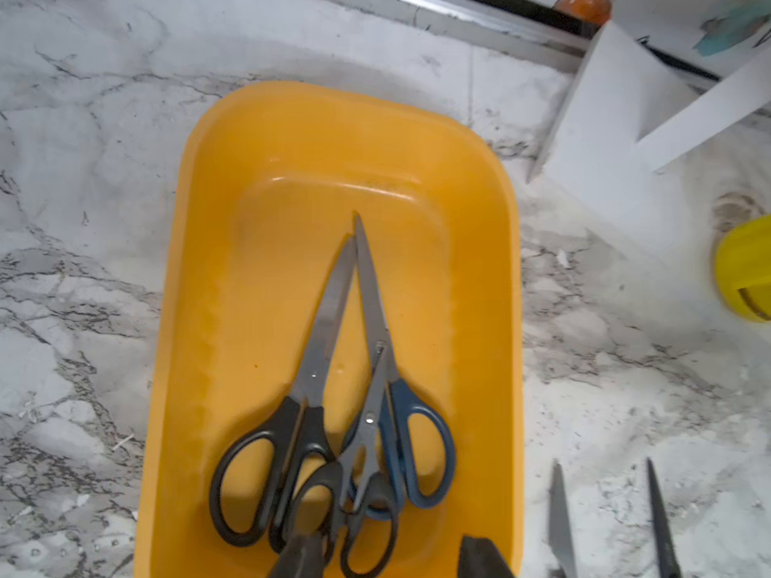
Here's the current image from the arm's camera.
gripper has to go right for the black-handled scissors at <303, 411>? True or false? false
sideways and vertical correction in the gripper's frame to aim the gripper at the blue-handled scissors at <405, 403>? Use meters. 0.010 m to the right, 0.062 m down
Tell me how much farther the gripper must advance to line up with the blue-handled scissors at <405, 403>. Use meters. 0.135 m
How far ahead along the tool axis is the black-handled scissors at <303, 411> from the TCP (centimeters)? 12.5 cm
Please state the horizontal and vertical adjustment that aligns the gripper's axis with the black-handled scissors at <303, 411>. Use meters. 0.048 m to the left, 0.059 m down
